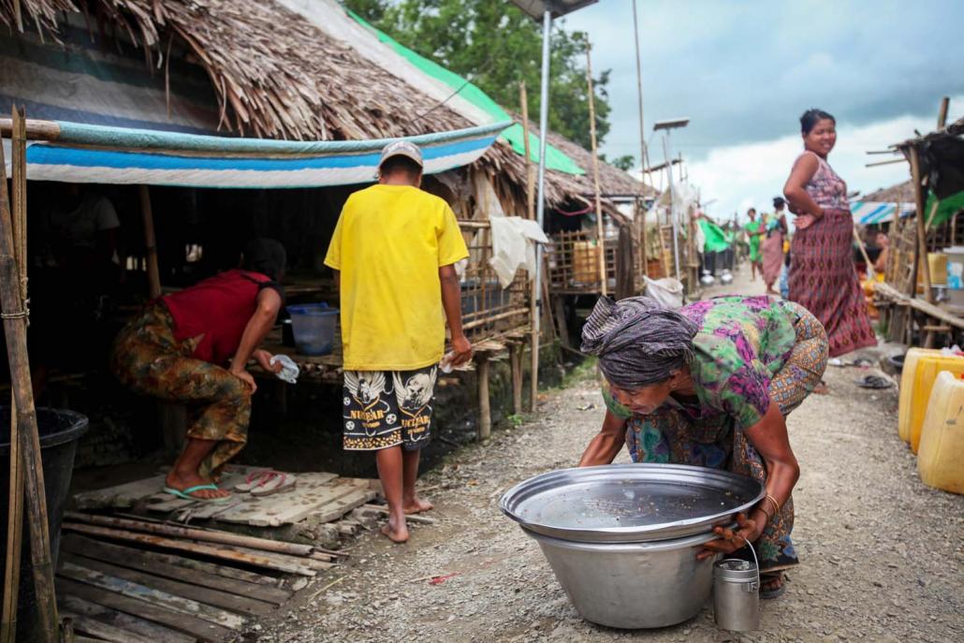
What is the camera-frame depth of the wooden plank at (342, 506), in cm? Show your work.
Edges: (312, 521), (375, 490)
Real size across the view ≈ 35.4 cm
Size in pixels = √((375 − 312)² + (521 − 490)²) = 70 px
Focal length ≈ 750 px
Distance from the camera = focal length × real size / size in pixels = 750 × 35.4 / 70 = 379.3 cm
